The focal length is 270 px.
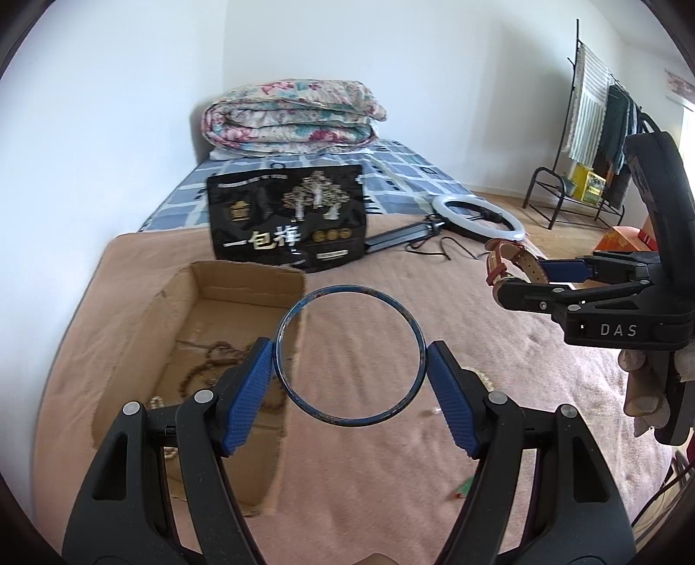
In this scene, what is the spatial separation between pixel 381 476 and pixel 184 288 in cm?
30.5

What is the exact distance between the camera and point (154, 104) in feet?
1.61

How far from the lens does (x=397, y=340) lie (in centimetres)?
31.3

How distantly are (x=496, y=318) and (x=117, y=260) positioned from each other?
0.66 metres

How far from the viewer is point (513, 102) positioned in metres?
1.35

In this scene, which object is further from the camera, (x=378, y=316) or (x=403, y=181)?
(x=403, y=181)

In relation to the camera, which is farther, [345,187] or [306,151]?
[306,151]

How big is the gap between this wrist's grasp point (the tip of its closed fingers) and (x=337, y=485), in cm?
15.5

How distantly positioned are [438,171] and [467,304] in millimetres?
814

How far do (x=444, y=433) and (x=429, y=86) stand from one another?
171.1cm

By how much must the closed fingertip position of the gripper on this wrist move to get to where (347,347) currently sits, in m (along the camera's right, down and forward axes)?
(0.000, 0.050, 0.169)

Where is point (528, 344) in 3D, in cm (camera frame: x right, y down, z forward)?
(25.8, 10.1, 30.9)

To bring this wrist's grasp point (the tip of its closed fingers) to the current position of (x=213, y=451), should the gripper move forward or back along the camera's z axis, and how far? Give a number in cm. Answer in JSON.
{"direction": "back", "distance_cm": 7.9}

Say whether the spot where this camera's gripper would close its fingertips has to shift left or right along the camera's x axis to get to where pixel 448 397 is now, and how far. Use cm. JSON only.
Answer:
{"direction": "right", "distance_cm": 3.7}

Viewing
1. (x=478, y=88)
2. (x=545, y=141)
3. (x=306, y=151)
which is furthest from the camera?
(x=545, y=141)

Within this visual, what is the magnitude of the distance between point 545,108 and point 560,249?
1182 mm

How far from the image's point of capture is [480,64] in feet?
3.85

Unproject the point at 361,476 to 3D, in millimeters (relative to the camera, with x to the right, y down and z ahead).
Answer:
(12, 177, 186)

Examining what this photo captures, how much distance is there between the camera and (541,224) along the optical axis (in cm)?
150.6

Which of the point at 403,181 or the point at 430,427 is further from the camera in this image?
the point at 403,181

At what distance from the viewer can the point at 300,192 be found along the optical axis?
0.36 m

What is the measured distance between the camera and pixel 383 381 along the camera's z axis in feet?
0.88

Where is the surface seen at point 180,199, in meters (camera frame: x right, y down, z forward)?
(-0.476, -0.212, 0.634)

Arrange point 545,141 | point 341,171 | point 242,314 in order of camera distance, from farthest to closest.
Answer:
point 545,141 > point 341,171 > point 242,314

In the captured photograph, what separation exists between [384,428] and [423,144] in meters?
1.68

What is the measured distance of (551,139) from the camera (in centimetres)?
154.1

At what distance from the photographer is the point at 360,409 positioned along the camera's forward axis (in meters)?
0.24
